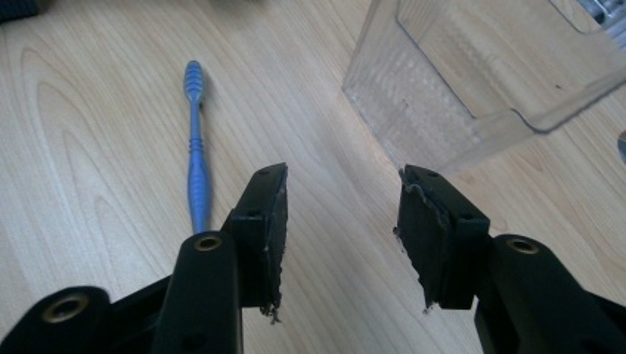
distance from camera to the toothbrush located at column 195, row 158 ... 7.6 in
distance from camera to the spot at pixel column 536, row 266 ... 2.5 in
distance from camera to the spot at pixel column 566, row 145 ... 10.5 in
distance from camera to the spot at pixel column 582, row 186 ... 10.1 in
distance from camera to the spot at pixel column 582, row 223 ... 9.7 in
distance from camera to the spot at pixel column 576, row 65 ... 7.5 in
